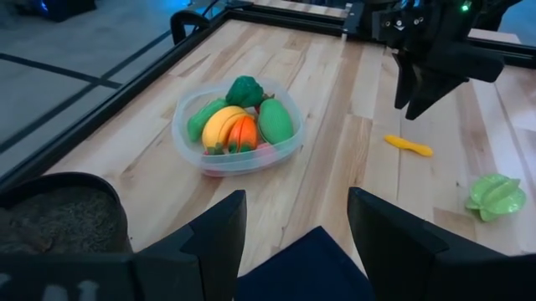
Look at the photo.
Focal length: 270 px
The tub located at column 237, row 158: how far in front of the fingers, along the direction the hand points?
Approx. 205 millimeters

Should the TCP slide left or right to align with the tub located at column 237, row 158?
Left

